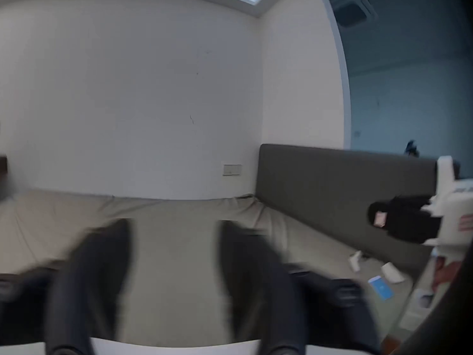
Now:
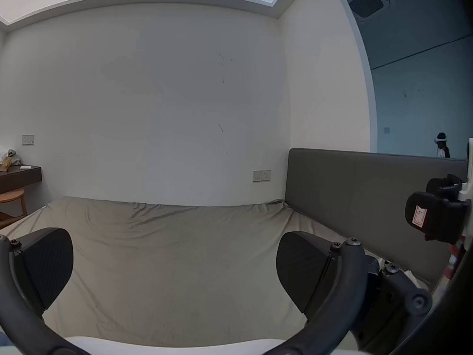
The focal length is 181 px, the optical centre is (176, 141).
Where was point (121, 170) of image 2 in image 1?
[89, 160]
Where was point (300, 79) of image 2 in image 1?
[275, 77]
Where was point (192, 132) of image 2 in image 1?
[163, 123]
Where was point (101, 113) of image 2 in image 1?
[71, 100]
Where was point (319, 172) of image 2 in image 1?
[291, 168]
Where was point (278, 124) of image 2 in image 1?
[251, 120]
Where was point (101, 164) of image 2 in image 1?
[69, 154]
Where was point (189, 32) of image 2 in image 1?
[168, 23]
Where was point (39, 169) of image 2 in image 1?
[5, 158]
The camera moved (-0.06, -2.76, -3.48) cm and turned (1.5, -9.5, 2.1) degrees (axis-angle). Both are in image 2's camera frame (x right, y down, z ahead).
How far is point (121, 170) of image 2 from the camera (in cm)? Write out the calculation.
In image 1: (89, 160)
Lens distortion: too large to triangulate
Estimated depth ≈ 140.1 cm
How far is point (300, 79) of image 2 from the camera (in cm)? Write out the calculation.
In image 1: (275, 77)
Lens distortion: too large to triangulate
Estimated depth ≈ 126.5 cm
